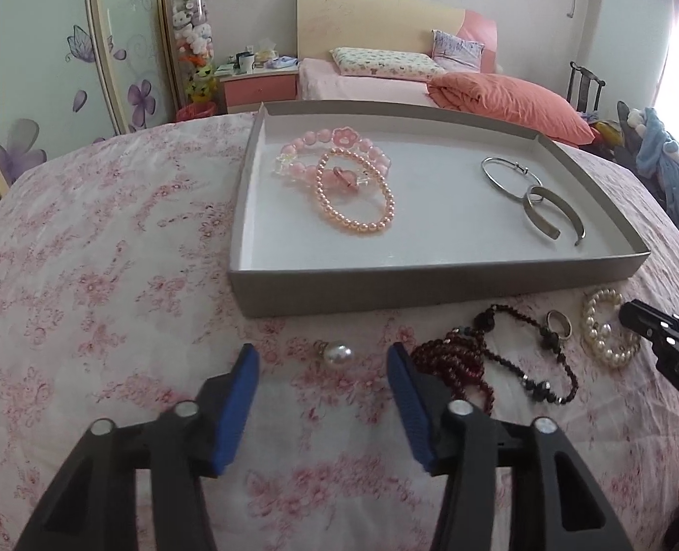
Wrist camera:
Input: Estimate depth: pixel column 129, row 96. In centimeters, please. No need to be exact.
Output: 102 centimeters, roughly.
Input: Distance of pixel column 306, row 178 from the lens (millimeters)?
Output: Approximately 202 millimeters.
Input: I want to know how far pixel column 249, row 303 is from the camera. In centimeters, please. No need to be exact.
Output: I'd say 13 centimeters.
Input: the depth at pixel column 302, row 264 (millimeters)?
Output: Pixel column 302, row 264 sits about 160 millimeters away.
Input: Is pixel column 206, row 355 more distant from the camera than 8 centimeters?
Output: Yes
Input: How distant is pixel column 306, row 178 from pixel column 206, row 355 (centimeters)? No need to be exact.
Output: Close to 14 centimeters.
